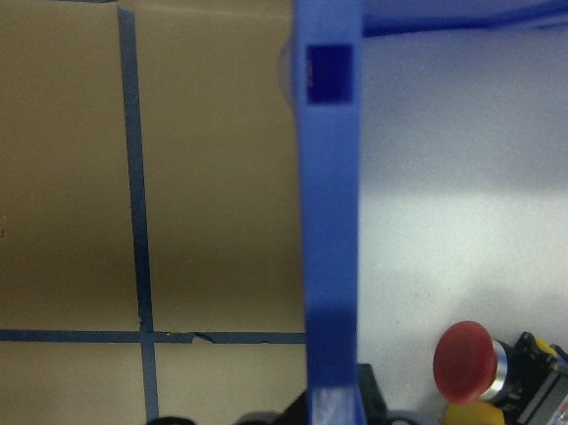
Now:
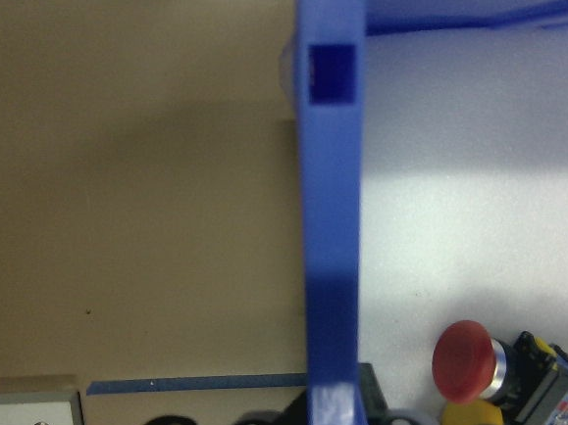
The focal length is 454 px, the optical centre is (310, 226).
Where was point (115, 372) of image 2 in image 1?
out of view
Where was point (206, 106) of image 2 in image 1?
out of view
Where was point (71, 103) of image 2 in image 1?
out of view
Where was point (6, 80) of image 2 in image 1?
out of view
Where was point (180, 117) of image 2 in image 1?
out of view
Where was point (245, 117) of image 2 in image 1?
out of view
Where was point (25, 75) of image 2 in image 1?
out of view
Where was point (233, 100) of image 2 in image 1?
out of view
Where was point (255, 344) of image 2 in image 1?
out of view
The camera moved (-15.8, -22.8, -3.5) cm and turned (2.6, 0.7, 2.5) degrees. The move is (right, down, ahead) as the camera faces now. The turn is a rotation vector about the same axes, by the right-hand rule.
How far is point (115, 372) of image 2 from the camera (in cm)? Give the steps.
Match in image 1: out of view, so can't triangulate
Depth by eye ≈ 28.9 cm
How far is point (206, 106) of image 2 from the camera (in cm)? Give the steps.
Match in image 1: out of view, so can't triangulate
Depth by eye ≈ 26.1 cm
